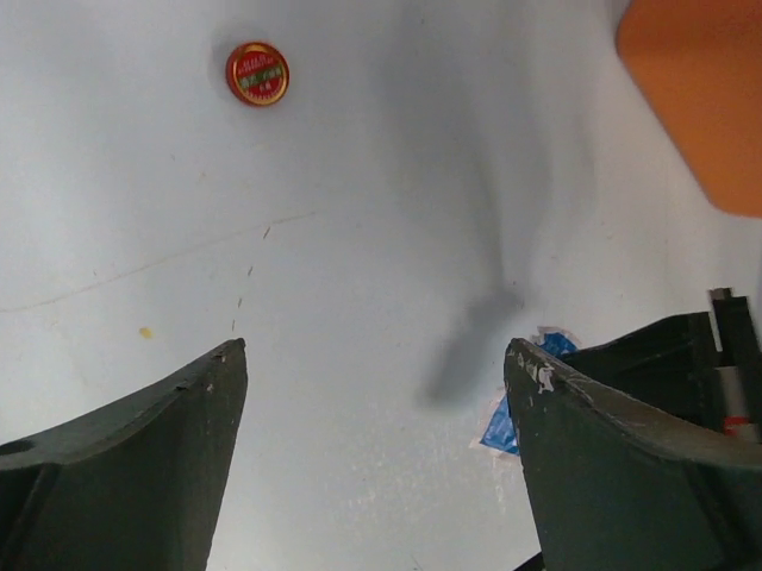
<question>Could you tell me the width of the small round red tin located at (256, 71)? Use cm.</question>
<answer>Approx. 2.6cm.</answer>
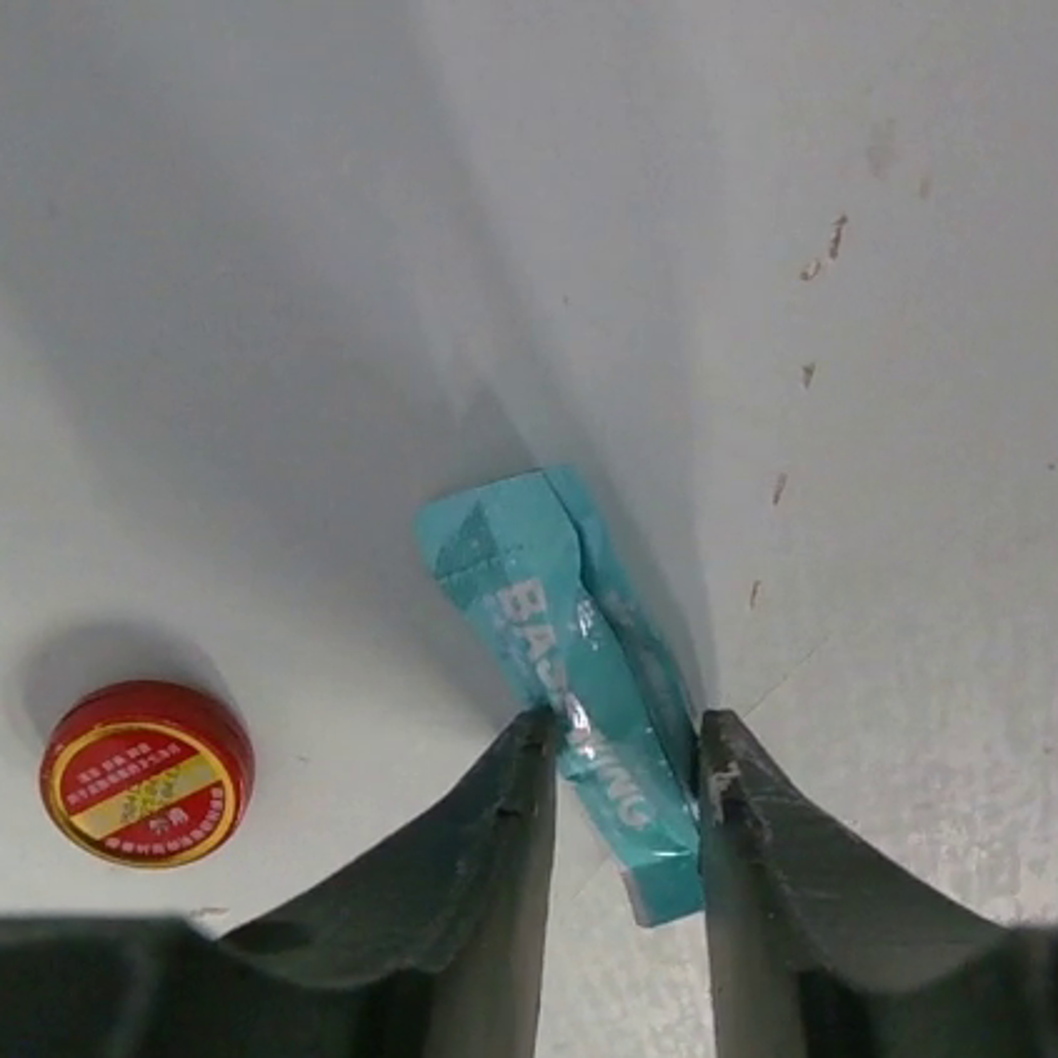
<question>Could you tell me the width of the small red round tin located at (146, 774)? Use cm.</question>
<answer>Approx. 2.6cm.</answer>
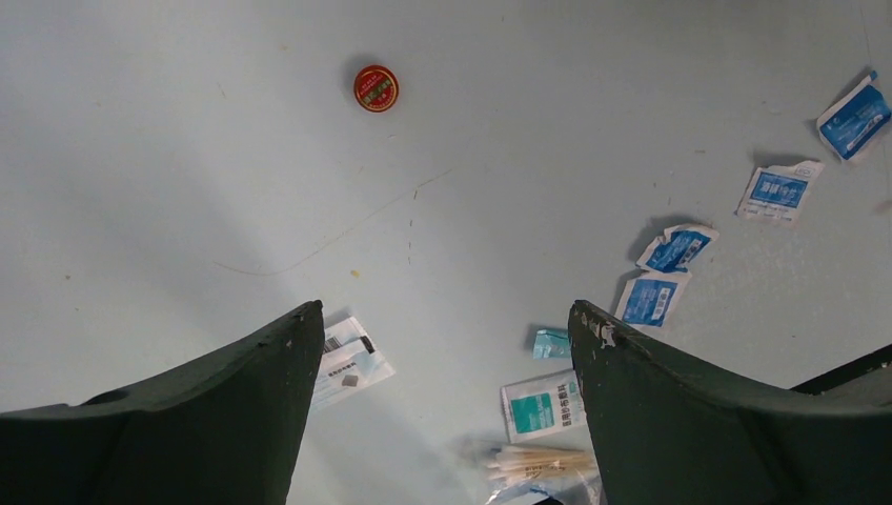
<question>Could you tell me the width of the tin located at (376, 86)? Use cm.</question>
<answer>Approx. 2.6cm.</answer>
